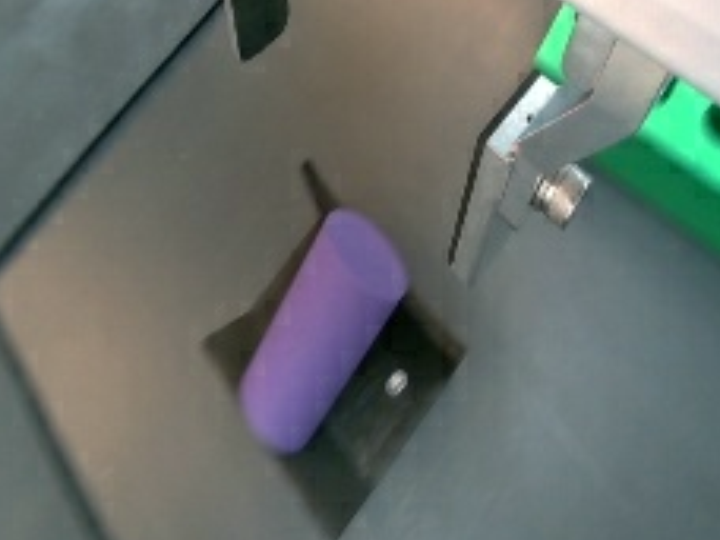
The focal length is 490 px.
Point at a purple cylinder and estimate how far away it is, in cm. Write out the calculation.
Location: (345, 288)
Endpoints: (279, 312), (361, 355)
Size in the image = √((361 - 279)² + (355 - 312)²) = 93 px
Actual size ≈ 4.7 cm
Distance = focal length · actual size / size in the image = 490 · 4.7 / 93 = 24.8 cm
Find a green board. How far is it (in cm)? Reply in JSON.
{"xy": [686, 159], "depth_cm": 27.8}
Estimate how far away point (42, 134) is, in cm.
37.6
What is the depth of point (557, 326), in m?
0.313
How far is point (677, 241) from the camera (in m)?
0.315
